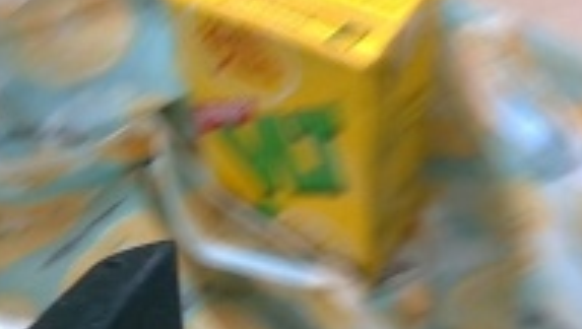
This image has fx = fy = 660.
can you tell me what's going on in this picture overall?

it's a blurry close-up of a yellow box with green and red printing, sitting on or among something with a busy blue and tan pattern. there's a dark shape poking in at the bottom left, probably part of the gripper, and a pale shiny streak in front of the box.

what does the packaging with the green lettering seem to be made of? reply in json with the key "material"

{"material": "cardboard"}

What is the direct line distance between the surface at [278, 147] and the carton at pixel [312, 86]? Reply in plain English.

The distance separating the surface at [278, 147] and the carton at pixel [312, 86] is roughly 3.2 cm.

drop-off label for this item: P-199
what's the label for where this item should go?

it should go to P-199.

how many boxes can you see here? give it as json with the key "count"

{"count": 1}

